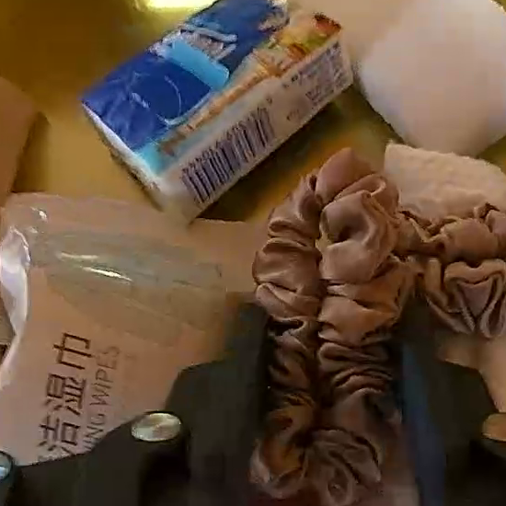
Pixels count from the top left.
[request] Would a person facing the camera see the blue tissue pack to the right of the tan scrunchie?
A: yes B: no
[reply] A
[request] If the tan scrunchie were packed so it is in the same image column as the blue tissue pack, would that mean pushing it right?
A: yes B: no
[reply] B
